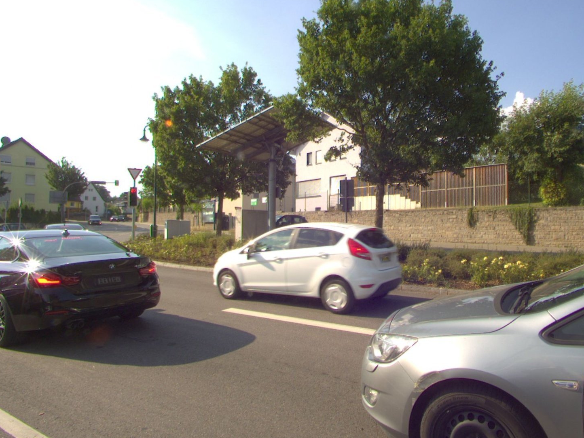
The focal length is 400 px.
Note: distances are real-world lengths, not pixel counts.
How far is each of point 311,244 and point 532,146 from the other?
16.4 metres

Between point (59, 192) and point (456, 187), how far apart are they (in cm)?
4842

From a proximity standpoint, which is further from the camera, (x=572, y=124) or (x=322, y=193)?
(x=322, y=193)

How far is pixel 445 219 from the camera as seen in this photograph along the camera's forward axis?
2396 centimetres

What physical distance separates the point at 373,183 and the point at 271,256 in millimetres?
4519

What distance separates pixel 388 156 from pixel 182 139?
32.3ft

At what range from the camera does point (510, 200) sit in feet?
83.5

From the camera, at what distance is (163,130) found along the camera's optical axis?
56.0 ft

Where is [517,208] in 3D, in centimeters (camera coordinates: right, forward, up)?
(1229, 2054, 56)

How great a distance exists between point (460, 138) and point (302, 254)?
491 cm

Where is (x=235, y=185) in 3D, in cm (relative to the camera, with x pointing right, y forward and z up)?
(-250, 1838, 145)

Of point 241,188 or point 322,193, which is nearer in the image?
point 241,188

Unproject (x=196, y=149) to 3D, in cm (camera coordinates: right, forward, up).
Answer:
(-419, 1814, 297)

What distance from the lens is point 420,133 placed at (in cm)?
1095

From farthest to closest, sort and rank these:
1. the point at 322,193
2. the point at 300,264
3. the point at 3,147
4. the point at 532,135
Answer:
the point at 3,147, the point at 322,193, the point at 532,135, the point at 300,264

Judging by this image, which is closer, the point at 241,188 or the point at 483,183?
the point at 241,188

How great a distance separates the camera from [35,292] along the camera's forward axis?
489 cm

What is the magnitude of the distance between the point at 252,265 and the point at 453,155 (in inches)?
251

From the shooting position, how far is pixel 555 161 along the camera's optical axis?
746 inches

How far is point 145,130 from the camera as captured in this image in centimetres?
2346

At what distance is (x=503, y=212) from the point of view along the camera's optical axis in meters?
21.0

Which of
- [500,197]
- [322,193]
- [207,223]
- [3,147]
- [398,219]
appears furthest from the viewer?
[3,147]

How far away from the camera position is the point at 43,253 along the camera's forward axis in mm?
5724
